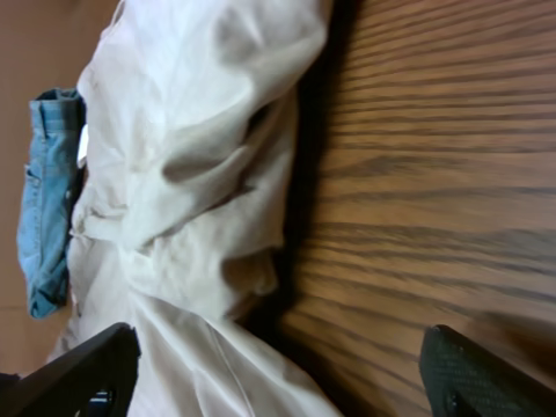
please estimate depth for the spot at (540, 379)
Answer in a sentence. The range from the camera to the spot at (540, 379) is 0.096 meters.
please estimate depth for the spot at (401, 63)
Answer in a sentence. The range from the camera to the spot at (401, 63) is 0.138 meters.
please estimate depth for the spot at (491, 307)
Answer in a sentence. The range from the camera to the spot at (491, 307) is 0.106 meters.
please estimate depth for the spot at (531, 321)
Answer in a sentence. The range from the camera to the spot at (531, 321) is 0.099 meters.
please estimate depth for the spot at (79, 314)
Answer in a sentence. The range from the camera to the spot at (79, 314) is 0.411 meters.
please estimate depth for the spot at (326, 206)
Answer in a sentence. The range from the camera to the spot at (326, 206) is 0.159 meters.
